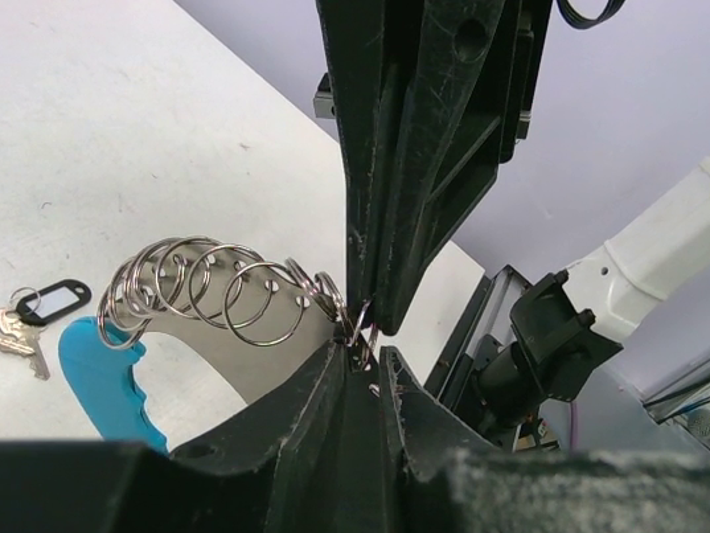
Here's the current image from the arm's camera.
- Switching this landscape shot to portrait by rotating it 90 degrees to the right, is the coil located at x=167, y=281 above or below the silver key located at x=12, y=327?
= below
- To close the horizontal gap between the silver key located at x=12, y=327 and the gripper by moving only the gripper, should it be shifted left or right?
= left
